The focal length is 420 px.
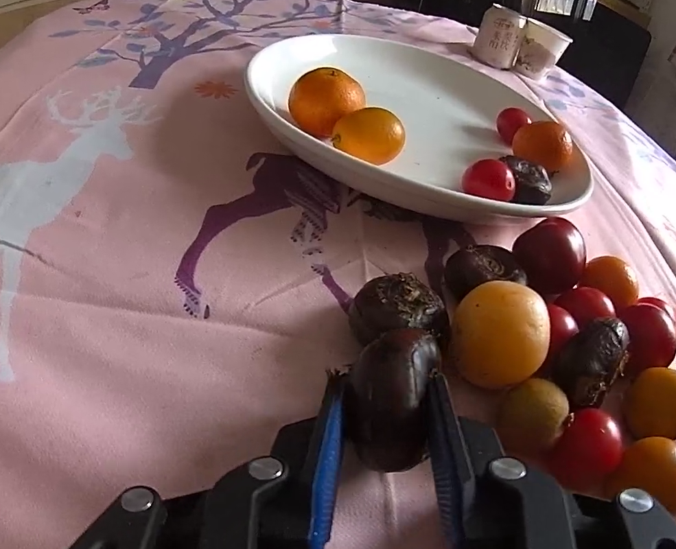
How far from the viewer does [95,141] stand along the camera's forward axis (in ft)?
0.743

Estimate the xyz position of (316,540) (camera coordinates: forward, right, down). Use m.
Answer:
(0.067, -0.005, 0.049)

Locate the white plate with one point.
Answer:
(281, 108)

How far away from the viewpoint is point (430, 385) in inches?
4.39

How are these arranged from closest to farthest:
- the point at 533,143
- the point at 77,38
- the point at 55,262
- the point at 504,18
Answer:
the point at 55,262 < the point at 533,143 < the point at 77,38 < the point at 504,18

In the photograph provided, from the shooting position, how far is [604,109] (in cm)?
49.1

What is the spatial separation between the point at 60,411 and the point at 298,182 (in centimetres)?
16.6

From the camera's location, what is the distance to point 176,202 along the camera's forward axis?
0.204m

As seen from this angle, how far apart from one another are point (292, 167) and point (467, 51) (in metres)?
0.459

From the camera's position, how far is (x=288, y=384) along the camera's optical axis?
0.487ft

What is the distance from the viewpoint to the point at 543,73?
0.522 metres

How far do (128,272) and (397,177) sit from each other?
0.417 ft

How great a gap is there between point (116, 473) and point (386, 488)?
8.9cm

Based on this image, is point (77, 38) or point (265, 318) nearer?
point (265, 318)

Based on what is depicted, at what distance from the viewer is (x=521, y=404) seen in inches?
5.25

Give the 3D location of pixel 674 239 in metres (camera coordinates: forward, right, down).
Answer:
(0.293, 0.302, -0.035)

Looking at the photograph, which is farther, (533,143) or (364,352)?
(533,143)

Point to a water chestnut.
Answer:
[390,407]

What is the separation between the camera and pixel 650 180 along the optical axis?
1.199ft
